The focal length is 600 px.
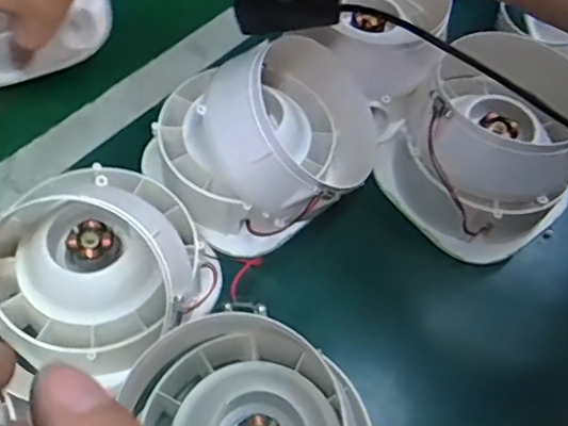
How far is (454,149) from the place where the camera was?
415 mm

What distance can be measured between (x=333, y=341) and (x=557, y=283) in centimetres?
17.8

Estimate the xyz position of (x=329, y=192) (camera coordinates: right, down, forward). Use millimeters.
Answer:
(30, -14, 392)

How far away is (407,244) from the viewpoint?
471 mm

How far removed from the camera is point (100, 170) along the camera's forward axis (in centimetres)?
41.0

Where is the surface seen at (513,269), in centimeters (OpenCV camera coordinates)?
(17.6, 4.4, 46.6)

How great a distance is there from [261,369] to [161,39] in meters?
0.339

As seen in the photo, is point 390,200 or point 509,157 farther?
point 390,200

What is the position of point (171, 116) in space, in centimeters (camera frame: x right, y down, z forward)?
(-8.5, -7.3, 45.1)

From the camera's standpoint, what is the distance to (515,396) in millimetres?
430

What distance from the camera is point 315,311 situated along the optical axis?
44.4 cm

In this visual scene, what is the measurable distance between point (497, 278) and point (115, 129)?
1.056ft

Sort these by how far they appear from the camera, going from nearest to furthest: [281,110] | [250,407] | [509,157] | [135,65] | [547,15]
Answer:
[547,15] → [250,407] → [509,157] → [281,110] → [135,65]

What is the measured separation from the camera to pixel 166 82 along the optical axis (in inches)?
20.12

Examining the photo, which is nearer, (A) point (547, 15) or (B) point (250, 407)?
(A) point (547, 15)

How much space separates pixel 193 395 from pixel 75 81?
34.0cm

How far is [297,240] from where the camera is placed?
45.2 cm

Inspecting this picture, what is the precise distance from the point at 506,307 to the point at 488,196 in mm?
91

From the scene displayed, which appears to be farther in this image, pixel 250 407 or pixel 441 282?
pixel 441 282

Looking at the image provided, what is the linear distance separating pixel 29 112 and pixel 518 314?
45.3cm

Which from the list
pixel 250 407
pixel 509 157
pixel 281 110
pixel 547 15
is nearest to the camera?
pixel 547 15

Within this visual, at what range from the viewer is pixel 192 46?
1.783 ft

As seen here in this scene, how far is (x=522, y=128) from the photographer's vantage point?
17.70 inches
